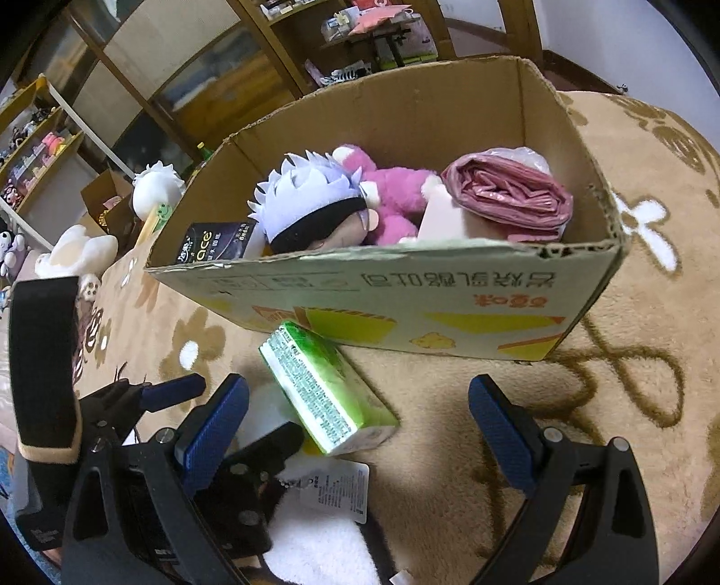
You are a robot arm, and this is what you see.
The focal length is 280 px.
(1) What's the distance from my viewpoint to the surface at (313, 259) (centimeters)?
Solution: It's about 7.8 centimeters away.
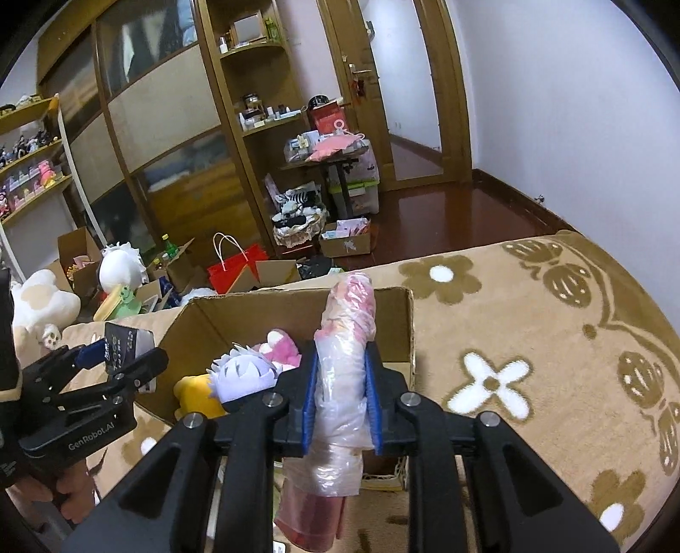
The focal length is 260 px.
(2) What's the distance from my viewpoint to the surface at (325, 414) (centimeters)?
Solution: It's about 8.9 centimeters away.
